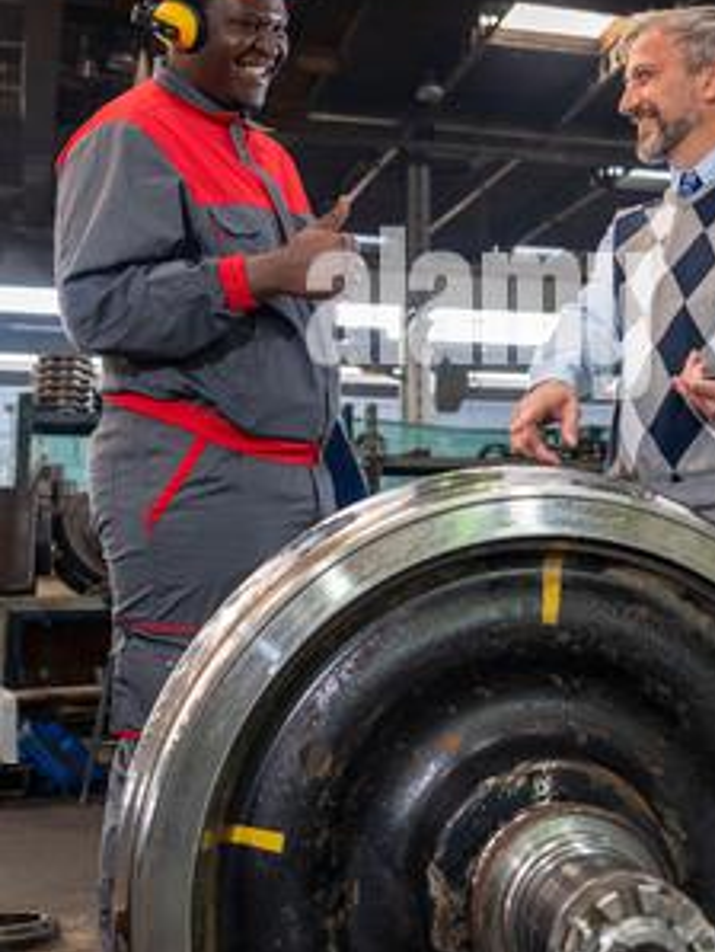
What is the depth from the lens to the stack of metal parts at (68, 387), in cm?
510.2
